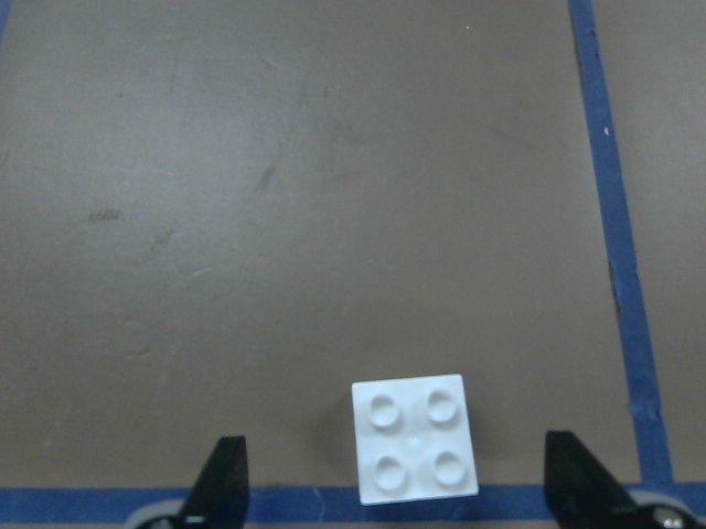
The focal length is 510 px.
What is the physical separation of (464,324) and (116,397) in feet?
0.38

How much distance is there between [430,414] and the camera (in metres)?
0.14

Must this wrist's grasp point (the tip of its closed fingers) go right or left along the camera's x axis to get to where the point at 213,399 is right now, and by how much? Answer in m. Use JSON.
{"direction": "left", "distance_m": 0.057}

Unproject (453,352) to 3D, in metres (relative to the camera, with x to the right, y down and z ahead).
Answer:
(0.032, 0.029, 0.168)

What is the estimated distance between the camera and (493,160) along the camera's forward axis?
189 millimetres

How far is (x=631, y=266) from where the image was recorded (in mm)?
176

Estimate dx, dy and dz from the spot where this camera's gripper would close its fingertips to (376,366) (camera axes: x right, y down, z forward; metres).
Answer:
(-0.005, -0.025, 0.006)

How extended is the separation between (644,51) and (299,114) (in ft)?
0.46

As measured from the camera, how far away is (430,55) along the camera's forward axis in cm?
20.3

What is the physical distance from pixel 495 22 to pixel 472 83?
1.23 inches

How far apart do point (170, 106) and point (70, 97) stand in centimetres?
4.0

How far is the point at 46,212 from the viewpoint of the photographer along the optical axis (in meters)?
0.18

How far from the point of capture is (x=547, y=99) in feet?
0.65

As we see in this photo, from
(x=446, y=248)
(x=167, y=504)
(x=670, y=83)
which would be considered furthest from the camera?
(x=670, y=83)

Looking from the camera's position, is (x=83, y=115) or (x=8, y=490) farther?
(x=83, y=115)

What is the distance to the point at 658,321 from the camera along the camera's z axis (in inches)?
6.71

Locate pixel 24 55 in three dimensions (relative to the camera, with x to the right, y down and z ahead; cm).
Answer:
(-13.2, -8.3, 20.3)

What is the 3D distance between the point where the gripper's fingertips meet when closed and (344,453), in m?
0.01

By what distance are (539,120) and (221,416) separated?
0.15 metres

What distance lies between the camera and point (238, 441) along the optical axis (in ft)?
0.47

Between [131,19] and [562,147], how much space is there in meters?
0.18

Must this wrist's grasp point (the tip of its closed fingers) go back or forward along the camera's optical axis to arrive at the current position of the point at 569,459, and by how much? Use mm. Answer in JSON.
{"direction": "back", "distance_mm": 30}

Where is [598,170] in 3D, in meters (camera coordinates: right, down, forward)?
(0.089, -0.035, 0.187)

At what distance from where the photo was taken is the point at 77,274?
0.17 metres

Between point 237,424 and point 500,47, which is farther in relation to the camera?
point 500,47

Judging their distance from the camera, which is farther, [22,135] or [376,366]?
[22,135]

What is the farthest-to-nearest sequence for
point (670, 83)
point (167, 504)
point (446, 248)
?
point (670, 83) → point (446, 248) → point (167, 504)
